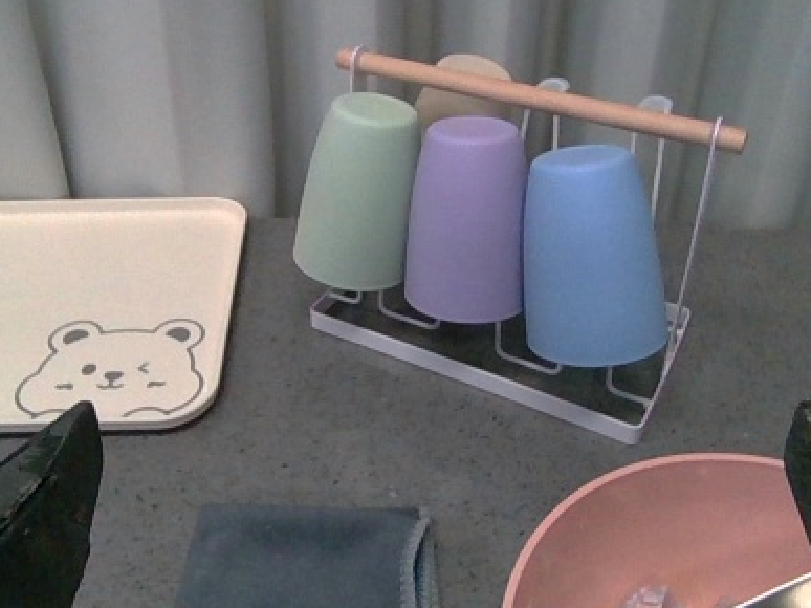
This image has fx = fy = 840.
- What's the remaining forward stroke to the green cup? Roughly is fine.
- Around 37 cm
